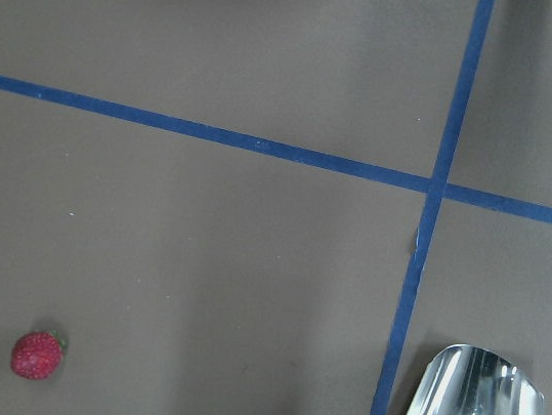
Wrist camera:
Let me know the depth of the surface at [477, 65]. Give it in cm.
About 30.5 centimeters.

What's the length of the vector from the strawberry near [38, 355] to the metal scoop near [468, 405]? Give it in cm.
Roughly 27.7 centimeters.

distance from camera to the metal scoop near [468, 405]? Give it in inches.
Approximately 11.2 inches.

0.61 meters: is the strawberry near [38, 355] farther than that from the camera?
No

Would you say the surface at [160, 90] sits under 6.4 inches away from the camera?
No

